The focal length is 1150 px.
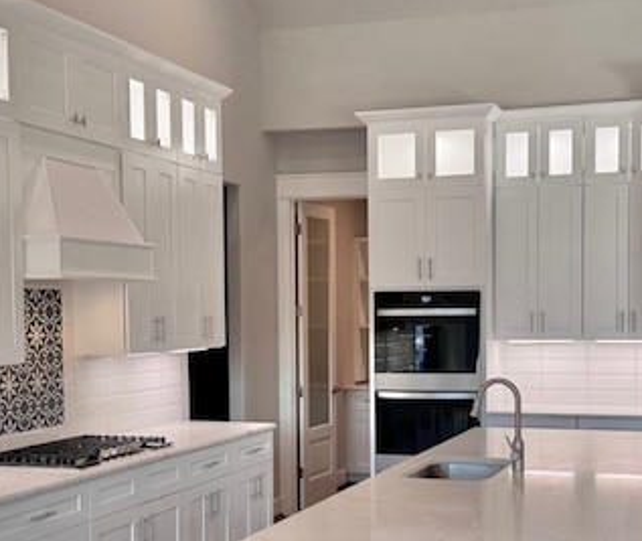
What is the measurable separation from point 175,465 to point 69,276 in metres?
1.11

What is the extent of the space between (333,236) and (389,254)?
1.90 meters

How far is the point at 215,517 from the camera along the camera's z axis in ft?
18.8

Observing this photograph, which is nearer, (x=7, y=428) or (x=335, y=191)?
(x=7, y=428)

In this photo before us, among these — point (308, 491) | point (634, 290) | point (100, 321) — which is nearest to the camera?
point (100, 321)

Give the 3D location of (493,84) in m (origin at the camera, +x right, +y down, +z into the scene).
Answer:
(1.14, -1.23, 7.81)

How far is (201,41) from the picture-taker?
7.33m

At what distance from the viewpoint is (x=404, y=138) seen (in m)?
7.53

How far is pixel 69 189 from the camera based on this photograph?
195 inches

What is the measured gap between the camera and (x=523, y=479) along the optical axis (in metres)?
4.21

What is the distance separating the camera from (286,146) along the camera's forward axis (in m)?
8.45

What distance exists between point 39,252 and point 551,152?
378 centimetres

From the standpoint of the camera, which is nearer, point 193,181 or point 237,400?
point 193,181

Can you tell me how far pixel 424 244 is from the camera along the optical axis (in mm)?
7373

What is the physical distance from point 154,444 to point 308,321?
332 centimetres

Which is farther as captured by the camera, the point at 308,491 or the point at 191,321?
the point at 308,491

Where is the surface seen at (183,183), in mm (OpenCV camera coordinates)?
(-736, -461, 6197)

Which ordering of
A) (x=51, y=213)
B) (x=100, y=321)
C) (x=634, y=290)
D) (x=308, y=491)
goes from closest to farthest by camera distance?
(x=51, y=213) < (x=100, y=321) < (x=634, y=290) < (x=308, y=491)

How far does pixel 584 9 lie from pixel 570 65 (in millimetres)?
366

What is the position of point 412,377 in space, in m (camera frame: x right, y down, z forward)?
(0.58, 0.69, 7.31)

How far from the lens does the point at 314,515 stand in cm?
344

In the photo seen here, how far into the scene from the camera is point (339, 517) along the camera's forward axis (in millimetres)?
3406

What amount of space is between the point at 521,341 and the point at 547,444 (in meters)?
2.24
